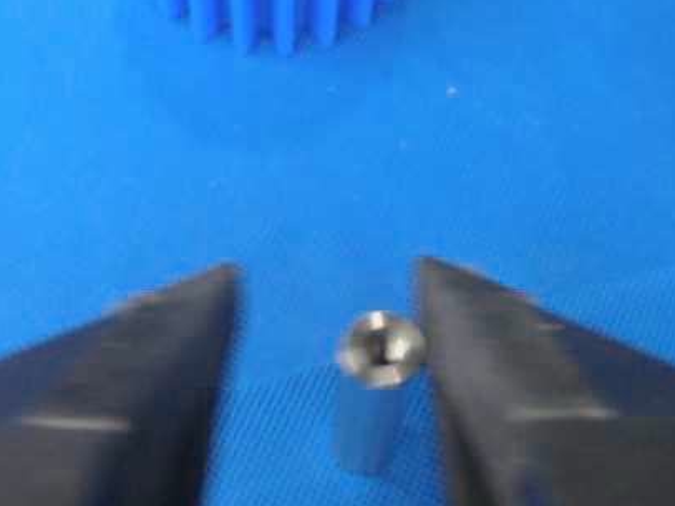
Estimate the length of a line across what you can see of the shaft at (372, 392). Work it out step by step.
True span ≈ 1.0 cm
Edge pixels: (338, 381), (402, 402)
Span in pixels = √((402 − 338)² + (402 − 381)²) = 67 px
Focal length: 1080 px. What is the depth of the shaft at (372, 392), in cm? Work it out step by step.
Distance = focal length × true span ÷ span in pixels = 1080 × 1.0 ÷ 67 = 16.1 cm
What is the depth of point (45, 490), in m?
0.085
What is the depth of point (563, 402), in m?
0.098
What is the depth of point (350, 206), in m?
0.220
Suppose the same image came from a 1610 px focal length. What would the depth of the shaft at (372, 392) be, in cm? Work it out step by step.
Distance = focal length × true span ÷ span in pixels = 1610 × 1.0 ÷ 67 = 24.0 cm
